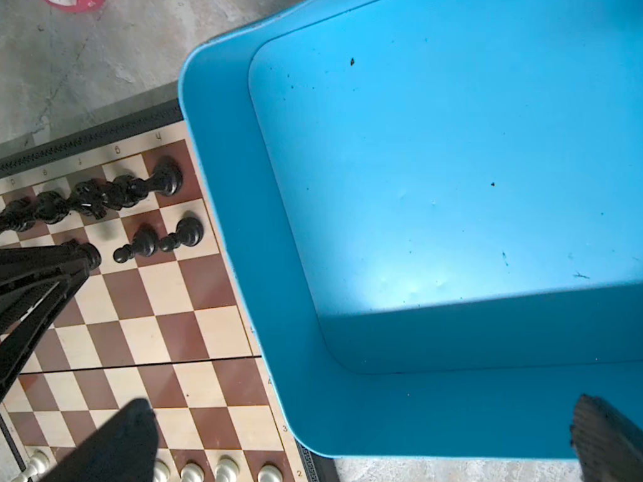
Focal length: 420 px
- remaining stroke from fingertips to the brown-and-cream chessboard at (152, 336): 0.140 m.
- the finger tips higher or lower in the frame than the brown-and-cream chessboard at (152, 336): Lower.
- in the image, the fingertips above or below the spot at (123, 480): Above.
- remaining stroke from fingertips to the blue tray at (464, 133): 0.126 m.
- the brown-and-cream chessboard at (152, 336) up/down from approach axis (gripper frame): 0.118 m down.
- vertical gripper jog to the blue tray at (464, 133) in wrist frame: 0.017 m up.
